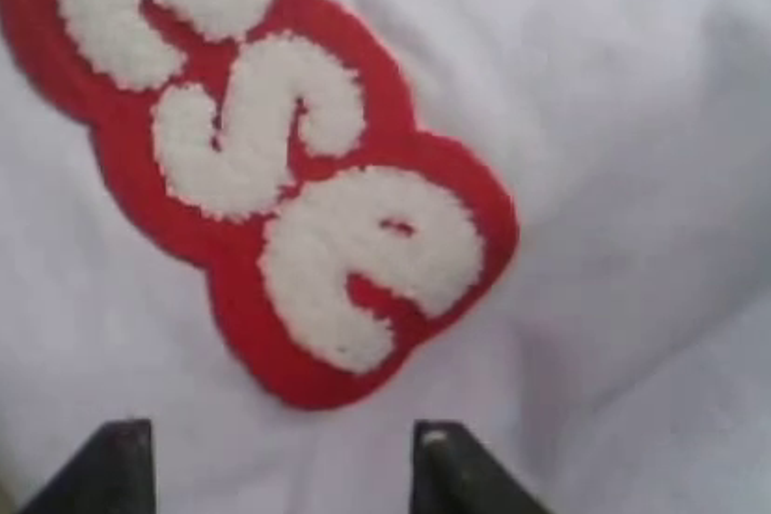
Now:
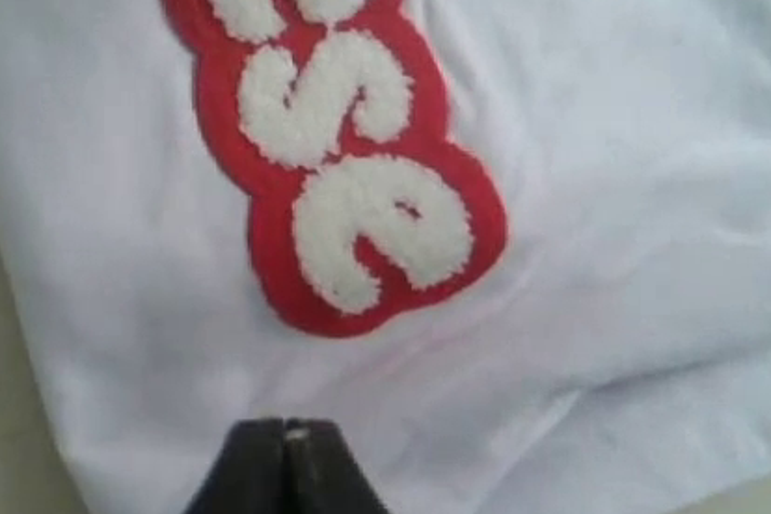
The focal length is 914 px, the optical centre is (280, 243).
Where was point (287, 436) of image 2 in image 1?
on the gripper
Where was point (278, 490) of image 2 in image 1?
on the gripper
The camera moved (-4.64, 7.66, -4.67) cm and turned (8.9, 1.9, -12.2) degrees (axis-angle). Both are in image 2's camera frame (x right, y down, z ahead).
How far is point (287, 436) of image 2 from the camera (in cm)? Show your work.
In image 1: it moves with the camera, so can't triangulate
Depth by eye ≈ 10.9 cm
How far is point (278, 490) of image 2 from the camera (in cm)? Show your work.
In image 1: it moves with the camera, so can't triangulate
Depth by eye ≈ 9.7 cm
